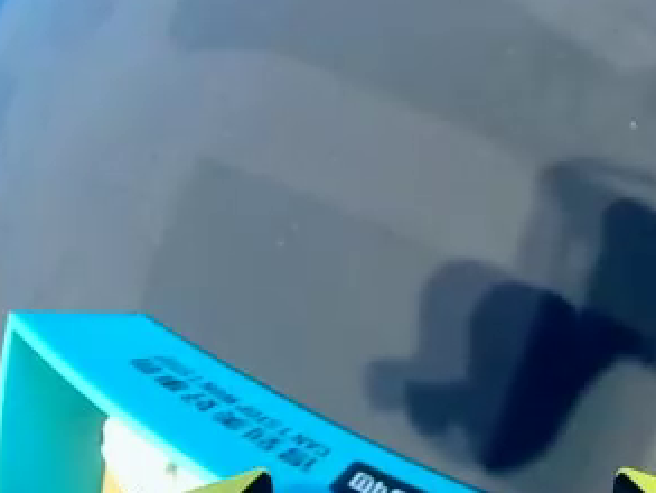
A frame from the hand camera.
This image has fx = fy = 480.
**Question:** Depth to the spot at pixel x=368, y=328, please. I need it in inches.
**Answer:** 12.8

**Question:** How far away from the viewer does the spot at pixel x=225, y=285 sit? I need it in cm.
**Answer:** 36.9

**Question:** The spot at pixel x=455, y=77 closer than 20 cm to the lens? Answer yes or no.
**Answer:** no

